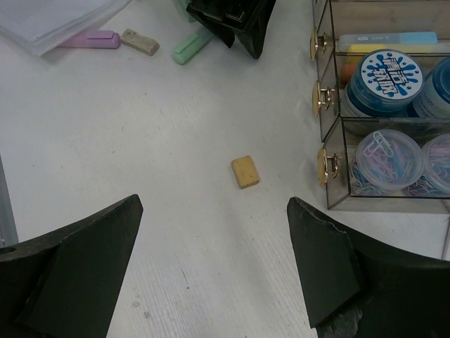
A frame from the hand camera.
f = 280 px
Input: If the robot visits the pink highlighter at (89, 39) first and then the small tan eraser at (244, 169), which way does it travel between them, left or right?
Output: right
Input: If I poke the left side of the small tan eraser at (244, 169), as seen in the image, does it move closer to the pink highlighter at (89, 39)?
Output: no
